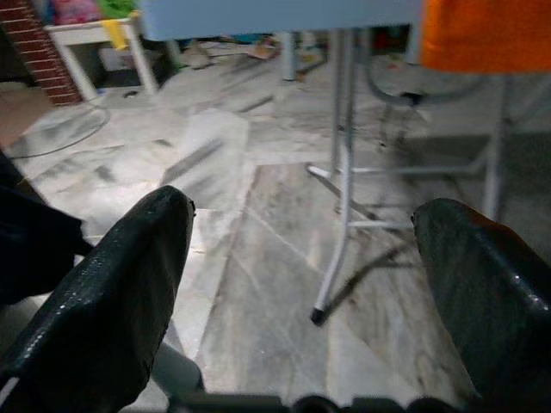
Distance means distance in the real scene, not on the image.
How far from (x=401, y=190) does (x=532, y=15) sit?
0.888 m

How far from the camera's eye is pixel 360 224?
2.791 ft

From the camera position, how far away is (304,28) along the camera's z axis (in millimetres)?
316

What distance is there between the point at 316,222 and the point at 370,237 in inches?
6.52

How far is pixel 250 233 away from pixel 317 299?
0.295 metres

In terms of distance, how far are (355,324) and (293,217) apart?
1.259ft

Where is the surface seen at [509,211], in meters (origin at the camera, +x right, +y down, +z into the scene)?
(0.676, 0.021, 1.004)

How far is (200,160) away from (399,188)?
29.26 inches

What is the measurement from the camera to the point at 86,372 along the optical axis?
0.198 feet

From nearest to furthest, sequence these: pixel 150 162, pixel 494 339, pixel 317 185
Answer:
1. pixel 494 339
2. pixel 317 185
3. pixel 150 162

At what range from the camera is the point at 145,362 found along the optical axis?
70 millimetres

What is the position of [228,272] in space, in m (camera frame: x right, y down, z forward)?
(-0.132, 0.191, 0.971)

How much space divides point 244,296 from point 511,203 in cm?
82.3

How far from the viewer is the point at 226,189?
3.996 feet

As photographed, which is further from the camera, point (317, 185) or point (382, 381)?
point (317, 185)

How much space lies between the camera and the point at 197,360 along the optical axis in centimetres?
80.6

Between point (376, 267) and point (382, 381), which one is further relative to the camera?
point (376, 267)

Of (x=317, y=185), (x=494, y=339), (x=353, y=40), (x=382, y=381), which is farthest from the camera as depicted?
(x=317, y=185)

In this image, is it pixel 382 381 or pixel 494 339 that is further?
pixel 382 381

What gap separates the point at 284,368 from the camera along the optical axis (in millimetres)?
777

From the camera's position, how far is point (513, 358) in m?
0.065

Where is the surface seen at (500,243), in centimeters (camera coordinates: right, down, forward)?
(4.6, 0.8, 7.1)

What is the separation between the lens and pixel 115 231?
72 millimetres
